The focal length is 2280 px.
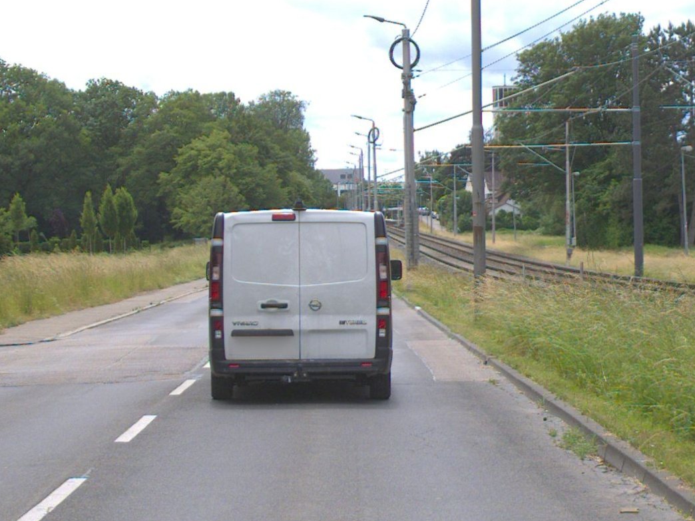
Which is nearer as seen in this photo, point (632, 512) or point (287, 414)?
point (632, 512)

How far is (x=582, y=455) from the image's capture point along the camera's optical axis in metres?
17.3

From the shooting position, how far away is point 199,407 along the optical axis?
22.5 metres

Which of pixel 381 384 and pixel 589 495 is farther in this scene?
pixel 381 384

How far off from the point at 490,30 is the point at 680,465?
26.0 meters

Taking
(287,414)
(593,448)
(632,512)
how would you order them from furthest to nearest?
(287,414) → (593,448) → (632,512)

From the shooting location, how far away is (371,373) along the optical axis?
2187 cm

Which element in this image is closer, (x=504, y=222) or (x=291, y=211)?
(x=291, y=211)

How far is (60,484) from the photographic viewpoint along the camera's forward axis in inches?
600

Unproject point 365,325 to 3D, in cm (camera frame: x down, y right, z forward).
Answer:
(62, 17, 2196)

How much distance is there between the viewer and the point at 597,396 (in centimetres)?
2202

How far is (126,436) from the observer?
62.8 feet

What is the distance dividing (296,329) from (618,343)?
11.8ft

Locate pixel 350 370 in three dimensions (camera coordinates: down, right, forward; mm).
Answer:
(1050, 30, 21882)

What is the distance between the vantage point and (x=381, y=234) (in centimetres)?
2205

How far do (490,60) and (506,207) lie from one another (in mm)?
2628

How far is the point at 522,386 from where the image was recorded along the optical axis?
25.8 m

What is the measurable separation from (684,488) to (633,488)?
0.84m

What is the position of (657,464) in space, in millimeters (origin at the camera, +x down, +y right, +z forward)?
(1370, 2096, 15412)

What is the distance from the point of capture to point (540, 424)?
789 inches

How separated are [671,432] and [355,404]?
5.99 m

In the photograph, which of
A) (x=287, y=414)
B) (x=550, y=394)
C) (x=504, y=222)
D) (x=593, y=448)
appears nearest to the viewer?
(x=593, y=448)

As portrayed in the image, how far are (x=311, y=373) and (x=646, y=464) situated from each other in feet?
21.3
